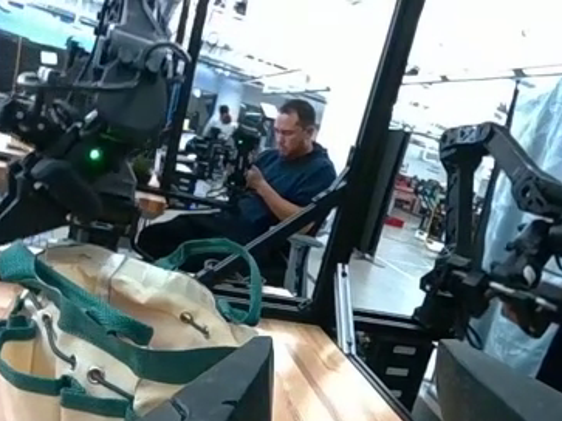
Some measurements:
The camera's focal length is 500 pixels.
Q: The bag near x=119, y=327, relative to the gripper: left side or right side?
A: I'd say left.
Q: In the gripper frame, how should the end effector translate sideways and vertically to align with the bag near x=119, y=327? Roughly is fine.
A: You'd move 0.11m left and 0.06m down.
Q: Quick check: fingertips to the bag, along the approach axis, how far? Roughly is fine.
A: Around 0.15m forward.
